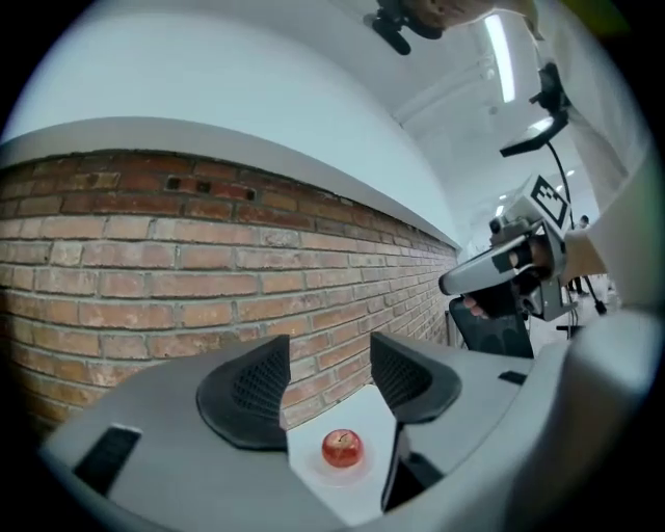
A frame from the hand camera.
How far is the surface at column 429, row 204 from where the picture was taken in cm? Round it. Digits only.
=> 101
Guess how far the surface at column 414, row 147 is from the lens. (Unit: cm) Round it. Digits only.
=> 137
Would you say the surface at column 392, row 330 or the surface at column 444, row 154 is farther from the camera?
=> surface at column 444, row 154
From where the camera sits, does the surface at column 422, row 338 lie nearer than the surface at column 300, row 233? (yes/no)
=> no
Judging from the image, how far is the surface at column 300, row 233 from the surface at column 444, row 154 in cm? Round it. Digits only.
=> 316
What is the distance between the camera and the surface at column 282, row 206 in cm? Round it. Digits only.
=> 41
